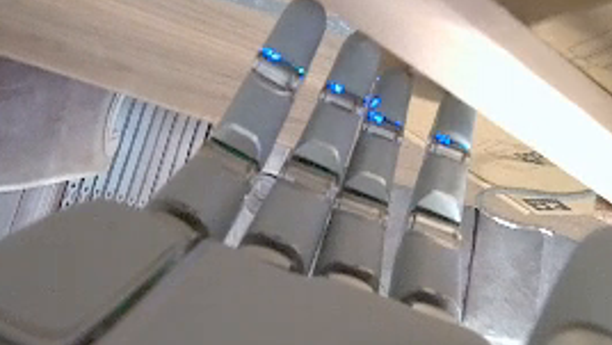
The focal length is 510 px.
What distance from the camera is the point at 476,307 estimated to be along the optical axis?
508 millimetres

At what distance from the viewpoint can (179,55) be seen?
1.392 feet

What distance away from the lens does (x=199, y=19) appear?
1.174 ft

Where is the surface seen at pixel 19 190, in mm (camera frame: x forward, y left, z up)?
(584, 295, -17)

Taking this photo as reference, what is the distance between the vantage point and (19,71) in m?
0.596

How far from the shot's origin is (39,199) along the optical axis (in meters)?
0.584

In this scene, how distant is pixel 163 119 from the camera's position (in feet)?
1.964

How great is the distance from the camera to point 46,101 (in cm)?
59.2

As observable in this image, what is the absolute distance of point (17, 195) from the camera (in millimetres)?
583

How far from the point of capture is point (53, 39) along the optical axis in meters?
0.493
